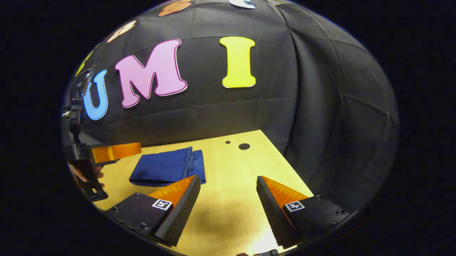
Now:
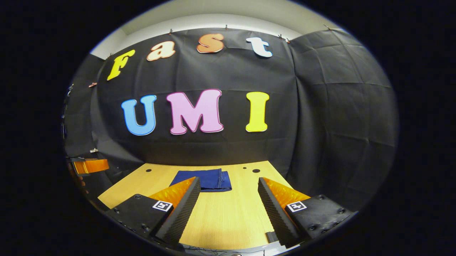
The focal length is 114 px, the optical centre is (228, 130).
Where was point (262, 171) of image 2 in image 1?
[253, 146]
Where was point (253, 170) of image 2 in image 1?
[239, 146]
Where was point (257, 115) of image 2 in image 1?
[238, 65]
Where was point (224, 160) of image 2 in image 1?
[199, 133]
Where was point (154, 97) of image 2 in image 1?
[105, 71]
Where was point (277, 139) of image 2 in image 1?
[271, 99]
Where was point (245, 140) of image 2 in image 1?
[225, 101]
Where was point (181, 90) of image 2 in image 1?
[130, 53]
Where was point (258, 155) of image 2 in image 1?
[246, 122]
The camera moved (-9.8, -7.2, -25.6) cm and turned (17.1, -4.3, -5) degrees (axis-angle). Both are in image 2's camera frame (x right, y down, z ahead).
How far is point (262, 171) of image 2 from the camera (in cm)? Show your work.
Match in image 1: (253, 146)
Lens distortion: too large to triangulate
Depth ~ 74.1 cm
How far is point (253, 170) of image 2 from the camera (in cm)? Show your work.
Match in image 1: (239, 146)
Lens distortion: too large to triangulate
Depth ~ 76.3 cm
